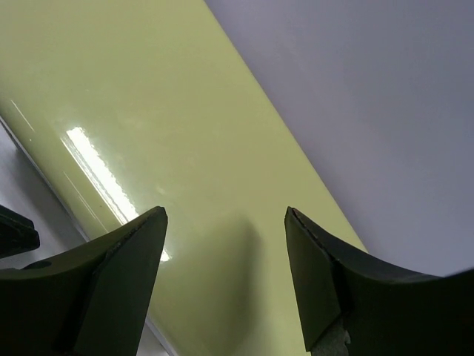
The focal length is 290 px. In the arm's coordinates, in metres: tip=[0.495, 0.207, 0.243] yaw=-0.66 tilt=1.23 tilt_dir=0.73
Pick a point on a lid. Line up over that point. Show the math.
Lid: at (186, 148)
Where the gripper would land: (212, 219)
Offset right in the image ≈ -0.017 m
Offset up in the image ≈ 0.039 m
Image right, in the arm's axes = (cos(yaw), sin(yaw)) = (cos(-0.66), sin(-0.66)) = (0.790, -0.613)
Image up, in the arm's axes = (-sin(yaw), cos(yaw)) = (0.613, 0.790)
Move = offset right * image right + offset up * image up = -0.017 * (0.790, -0.613) + 0.039 * (0.613, 0.790) = (0.010, 0.041) m
Target = tip + move = (0.495, 0.207) + (0.010, 0.041) = (0.505, 0.248) m
Length of the move = sqrt(0.010^2 + 0.041^2) = 0.042 m
Lined up to begin with (within 0.02 m)? 0.042 >= 0.02, so no
